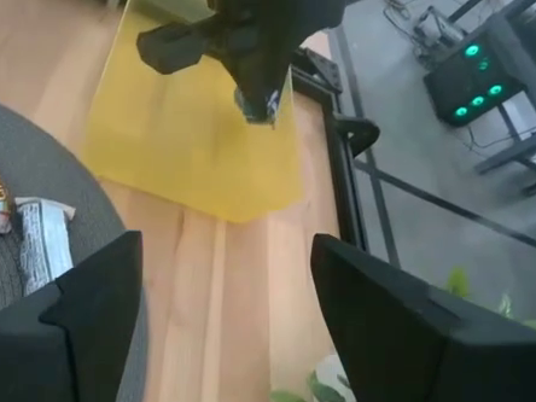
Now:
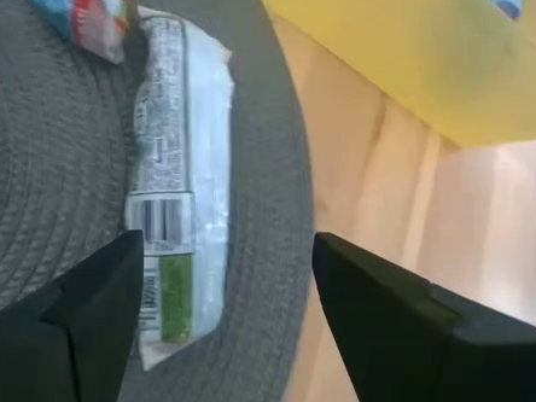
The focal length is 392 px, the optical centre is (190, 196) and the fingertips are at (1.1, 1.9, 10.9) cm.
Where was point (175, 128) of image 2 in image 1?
[41, 262]
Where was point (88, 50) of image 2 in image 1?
out of view
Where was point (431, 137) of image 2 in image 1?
[219, 223]
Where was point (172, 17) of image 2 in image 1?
[34, 201]
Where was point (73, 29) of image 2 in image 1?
out of view
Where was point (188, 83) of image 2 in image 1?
[44, 237]
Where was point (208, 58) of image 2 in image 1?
[53, 220]
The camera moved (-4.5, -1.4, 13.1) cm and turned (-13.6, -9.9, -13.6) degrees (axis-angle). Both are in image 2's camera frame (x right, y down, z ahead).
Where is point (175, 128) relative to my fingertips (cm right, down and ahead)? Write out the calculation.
In image 1: (41, 262)
Lens distortion: small
Without the rotation = (41, 262) rotated by (13.6, 9.9, 13.6) degrees = (114, 141)
Shift in x = 114 - 175 = -61 px
Pixels from centre = 114 - 190 = -76 px
Depth = (focal length × move right - pixels from centre × move ahead) / shift = (392 × (-4.5) - (-76) × 13.1) / (-61) = (-1764 - (-995.6)) / (-61) = -768.4 / (-61) = 12.6 cm
Right of the camera = (x - centre x) × depth / focal length = (175 - 190) × 12.6 / 392 = -0.5 cm
Down from the camera = (y - centre y) × depth / focal length = (128 - 196) × 12.6 / 392 = -2.2 cm
Offset = (right, down, depth) - fingertips = (-0.5, -2.2, 12.6) - (1.1, 1.9, 10.9) = (-1.6, -4.1, 1.7) cm
Would closing now pinch that exact spot? no
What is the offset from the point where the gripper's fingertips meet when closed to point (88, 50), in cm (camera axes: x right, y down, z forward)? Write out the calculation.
In image 1: out of view, so can't triangulate
Estimated depth ≈ 13.8 cm
Right of the camera = (x - centre x) × depth / focal length = (88 - 190) × 13.8 / 392 = -3.6 cm
Down from the camera = (y - centre y) × depth / focal length = (50 - 196) × 13.8 / 392 = -5.1 cm
Offset = (right, down, depth) - fingertips = (-3.6, -5.1, 13.8) - (1.1, 1.9, 10.9) = (-4.7, -7.0, 2.9) cm
Would closing now pinch that exact spot? no
